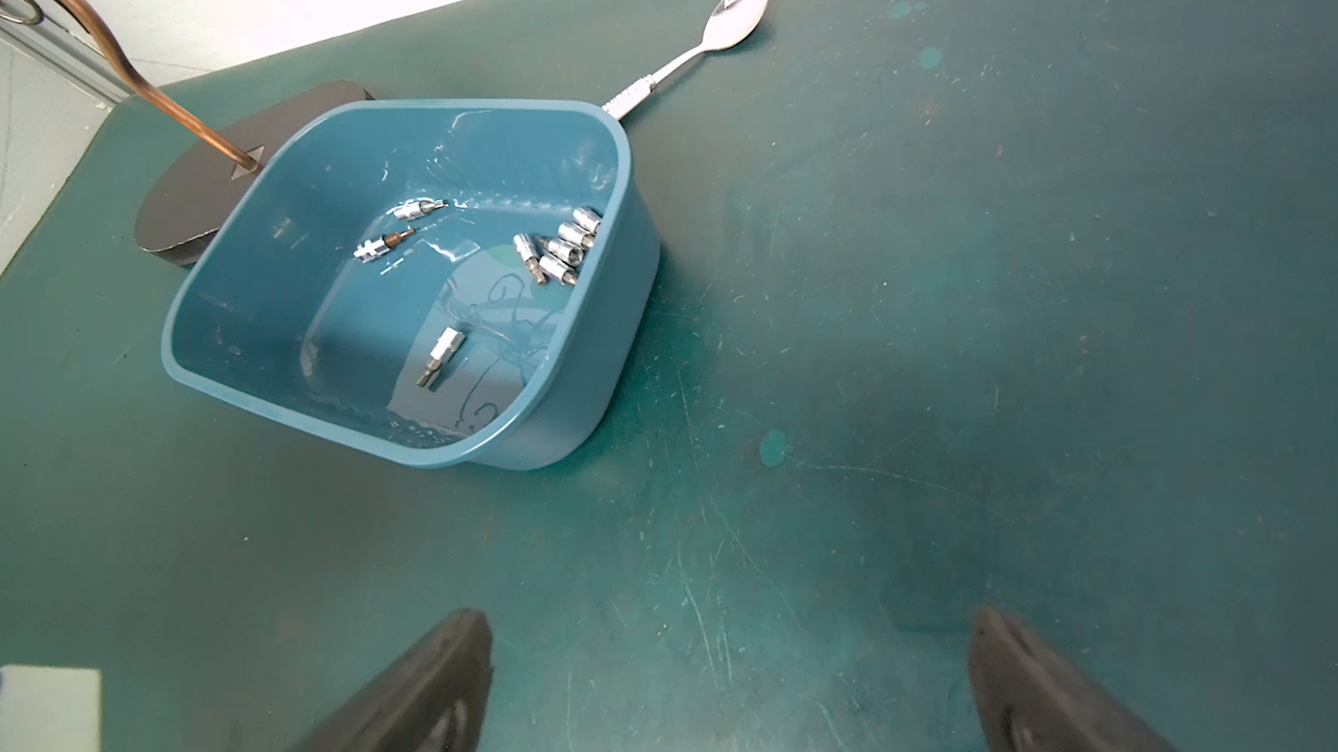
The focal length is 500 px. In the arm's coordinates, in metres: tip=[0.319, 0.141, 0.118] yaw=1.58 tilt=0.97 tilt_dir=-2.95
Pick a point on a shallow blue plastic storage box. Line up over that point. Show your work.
Shallow blue plastic storage box: at (608, 323)
Where the gripper would land: (790, 645)
Error right in the image ≈ -0.068 m
Error up in the image ≈ 0.118 m
Image right, in the arm's axes = (cos(yaw), sin(yaw)) = (cos(1.58), sin(1.58)) = (-0.009, 1.000)
Image up, in the arm's axes = (-sin(yaw), cos(yaw)) = (-1.000, -0.009)
Move = error right × image right + error up × image up = -0.068 × (-0.009, 1.000) + 0.118 × (-1.000, -0.009) = (-0.117, -0.069) m
Goal = tip + move = (0.319, 0.141) + (-0.117, -0.069) = (0.202, 0.072) m
Distance to move = √((-0.117)² + (-0.069)²) = 0.136 m
Already lined up (within 0.02 m)? 0.136 ≥ 0.02, so no
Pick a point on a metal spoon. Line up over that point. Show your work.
Metal spoon: at (711, 37)
Where the gripper would land: (790, 645)
Error right in the image ≈ -0.030 m
Error up in the image ≈ 0.330 m
Image right, in the arm's axes = (cos(yaw), sin(yaw)) = (cos(1.58), sin(1.58)) = (-0.009, 1.000)
Image up, in the arm's axes = (-sin(yaw), cos(yaw)) = (-1.000, -0.009)
Move = error right × image right + error up × image up = -0.030 × (-0.009, 1.000) + 0.330 × (-1.000, -0.009) = (-0.330, -0.033) m
Goal = tip + move = (0.319, 0.141) + (-0.330, -0.033) = (-0.011, 0.108) m
Distance to move = √((-0.330)² + (-0.033)²) = 0.332 m
Already lined up (within 0.02 m)? 0.332 ≥ 0.02, so no
